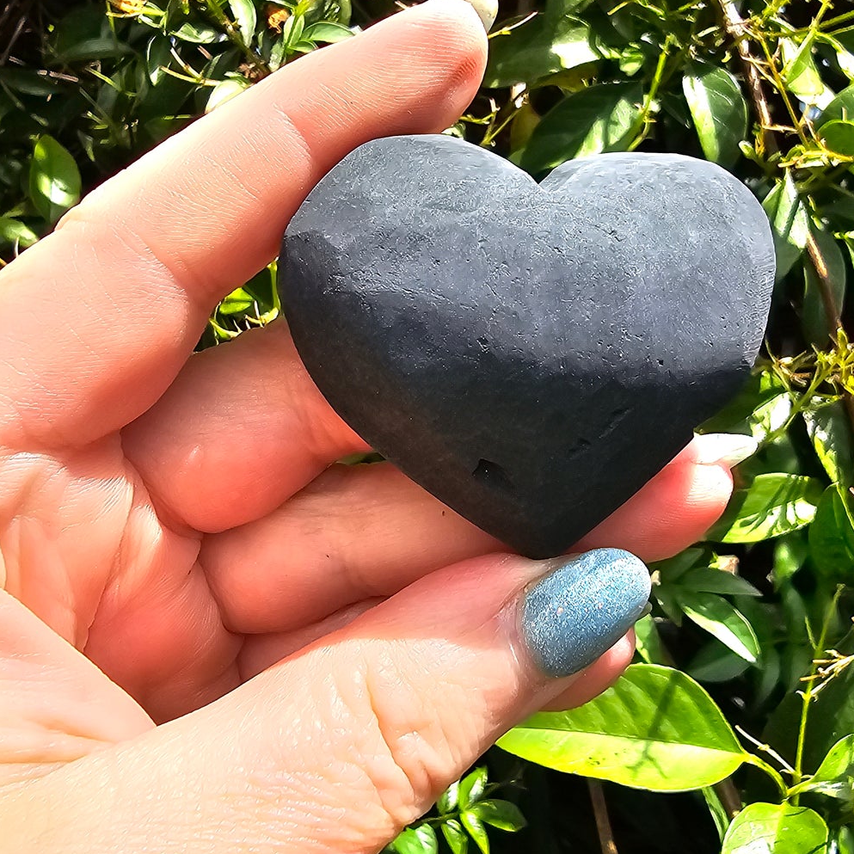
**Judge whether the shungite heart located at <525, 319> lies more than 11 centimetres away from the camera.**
Yep

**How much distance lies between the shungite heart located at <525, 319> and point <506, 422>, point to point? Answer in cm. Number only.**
1.3

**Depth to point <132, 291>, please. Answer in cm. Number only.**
23.6

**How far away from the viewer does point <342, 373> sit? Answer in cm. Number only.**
23.0

